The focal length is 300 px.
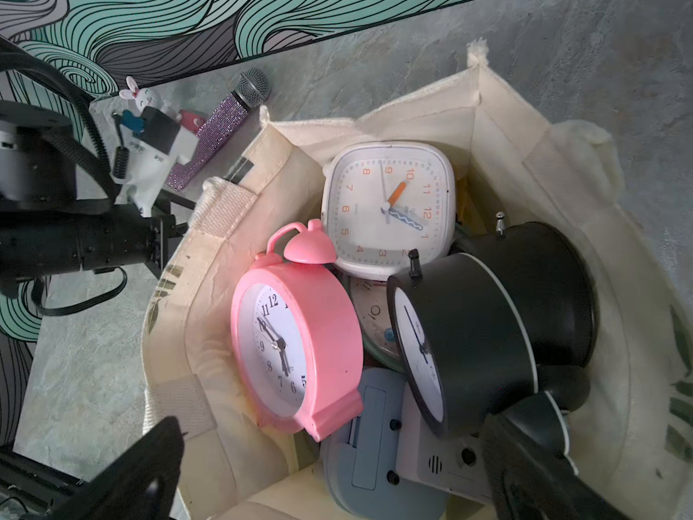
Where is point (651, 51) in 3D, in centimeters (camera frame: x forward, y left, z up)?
(36.6, -34.2, 22.0)

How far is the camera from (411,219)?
209 mm

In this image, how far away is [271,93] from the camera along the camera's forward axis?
510mm

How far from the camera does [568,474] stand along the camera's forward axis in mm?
73

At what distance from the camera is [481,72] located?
14.6 cm

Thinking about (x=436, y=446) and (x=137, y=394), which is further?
(x=137, y=394)

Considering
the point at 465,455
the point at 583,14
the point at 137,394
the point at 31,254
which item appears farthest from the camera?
the point at 137,394

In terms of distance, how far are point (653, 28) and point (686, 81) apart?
7.2 centimetres

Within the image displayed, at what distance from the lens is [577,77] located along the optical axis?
0.382 m

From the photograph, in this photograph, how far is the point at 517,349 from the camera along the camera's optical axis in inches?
5.43

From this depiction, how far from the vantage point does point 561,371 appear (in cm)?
14.7

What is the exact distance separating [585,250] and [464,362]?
0.077 m

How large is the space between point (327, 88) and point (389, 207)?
349 mm

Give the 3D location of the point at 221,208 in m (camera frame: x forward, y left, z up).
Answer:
(0.195, 0.083, 0.032)

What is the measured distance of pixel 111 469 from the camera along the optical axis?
0.224 feet

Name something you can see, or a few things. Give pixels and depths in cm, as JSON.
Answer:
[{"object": "blue-grey clock", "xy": [373, 438], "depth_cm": 21.0}, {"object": "black clock", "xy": [470, 330], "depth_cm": 14.1}, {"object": "white square clock", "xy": [389, 204], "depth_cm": 21.4}, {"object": "glittery microphone", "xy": [223, 129], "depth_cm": 50.5}, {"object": "pink twin-bell clock", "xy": [308, 339], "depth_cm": 17.1}, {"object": "rabbit figurine", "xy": [139, 94], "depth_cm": 48.7}]

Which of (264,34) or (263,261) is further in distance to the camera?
(264,34)

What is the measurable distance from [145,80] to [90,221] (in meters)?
0.549
